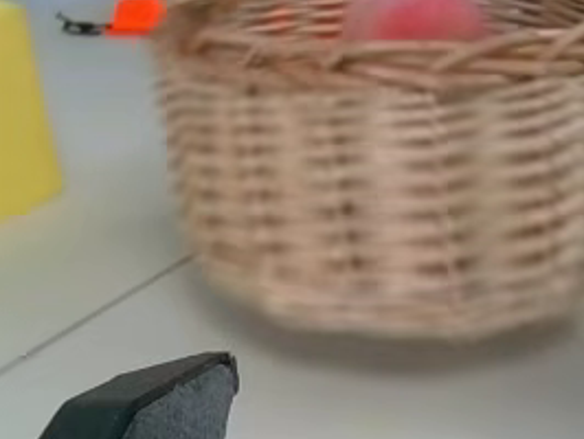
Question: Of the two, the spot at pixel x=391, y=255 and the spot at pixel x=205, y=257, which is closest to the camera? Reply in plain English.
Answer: The nearer to the camera, of the spot at pixel x=391, y=255 and the spot at pixel x=205, y=257, is the spot at pixel x=391, y=255.

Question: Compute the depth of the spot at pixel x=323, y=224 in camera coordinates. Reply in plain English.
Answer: Relative to the camera, the spot at pixel x=323, y=224 sits at a depth of 11.1 in.

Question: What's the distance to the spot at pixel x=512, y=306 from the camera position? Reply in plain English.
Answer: The camera is separated from the spot at pixel x=512, y=306 by 11.3 in.

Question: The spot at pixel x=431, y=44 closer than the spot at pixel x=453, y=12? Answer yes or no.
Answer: Yes

